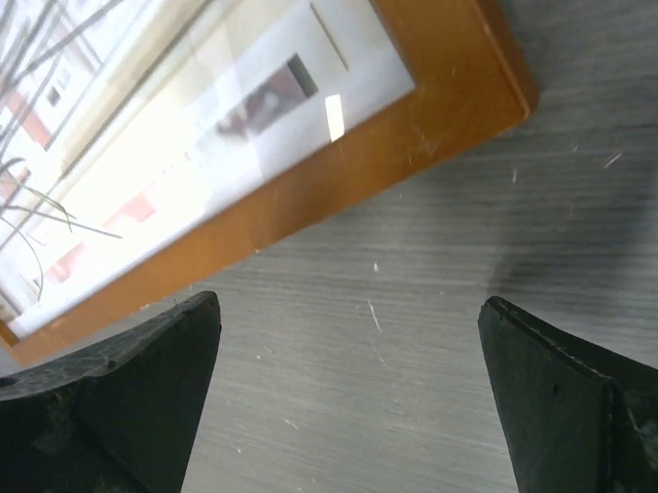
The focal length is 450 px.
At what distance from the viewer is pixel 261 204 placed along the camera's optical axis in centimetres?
17.5

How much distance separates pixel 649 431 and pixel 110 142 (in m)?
0.208

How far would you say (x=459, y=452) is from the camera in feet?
0.653

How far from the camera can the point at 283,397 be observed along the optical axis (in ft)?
0.809

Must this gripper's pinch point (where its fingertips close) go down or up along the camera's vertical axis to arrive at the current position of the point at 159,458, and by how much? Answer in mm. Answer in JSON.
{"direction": "down", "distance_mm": 30}

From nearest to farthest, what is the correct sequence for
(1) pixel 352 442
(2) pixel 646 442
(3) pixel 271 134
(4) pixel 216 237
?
(2) pixel 646 442 → (3) pixel 271 134 → (4) pixel 216 237 → (1) pixel 352 442

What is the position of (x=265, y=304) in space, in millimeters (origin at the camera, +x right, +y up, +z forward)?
(-29, -27, 212)

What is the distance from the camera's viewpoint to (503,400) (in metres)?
0.123

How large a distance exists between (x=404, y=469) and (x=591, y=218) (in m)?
0.167

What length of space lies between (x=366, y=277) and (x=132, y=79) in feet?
0.383

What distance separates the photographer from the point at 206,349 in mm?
139

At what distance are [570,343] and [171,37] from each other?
155 millimetres

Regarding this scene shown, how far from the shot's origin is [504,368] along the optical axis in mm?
122

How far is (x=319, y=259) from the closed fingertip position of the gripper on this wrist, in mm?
37

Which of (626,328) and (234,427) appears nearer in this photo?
(626,328)

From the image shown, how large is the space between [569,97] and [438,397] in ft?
0.429

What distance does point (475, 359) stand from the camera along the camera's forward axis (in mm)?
167

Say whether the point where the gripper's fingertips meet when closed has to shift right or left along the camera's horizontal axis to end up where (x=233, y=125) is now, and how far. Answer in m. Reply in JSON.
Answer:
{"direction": "left", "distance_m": 0.041}

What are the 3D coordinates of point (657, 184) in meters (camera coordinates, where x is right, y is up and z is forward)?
(0.085, 0.016, 0.109)

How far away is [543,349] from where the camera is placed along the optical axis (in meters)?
0.096

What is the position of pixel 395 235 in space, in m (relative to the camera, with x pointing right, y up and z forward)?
(0.024, 0.004, 0.157)

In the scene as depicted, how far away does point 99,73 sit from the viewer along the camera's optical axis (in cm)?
17.9

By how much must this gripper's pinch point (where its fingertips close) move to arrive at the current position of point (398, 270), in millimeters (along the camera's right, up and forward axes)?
(19, 11, 15)

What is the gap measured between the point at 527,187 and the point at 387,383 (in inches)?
4.42

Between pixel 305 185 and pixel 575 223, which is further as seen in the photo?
pixel 305 185

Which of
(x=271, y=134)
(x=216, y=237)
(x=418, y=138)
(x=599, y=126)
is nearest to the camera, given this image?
(x=599, y=126)

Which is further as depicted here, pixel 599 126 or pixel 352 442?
pixel 352 442
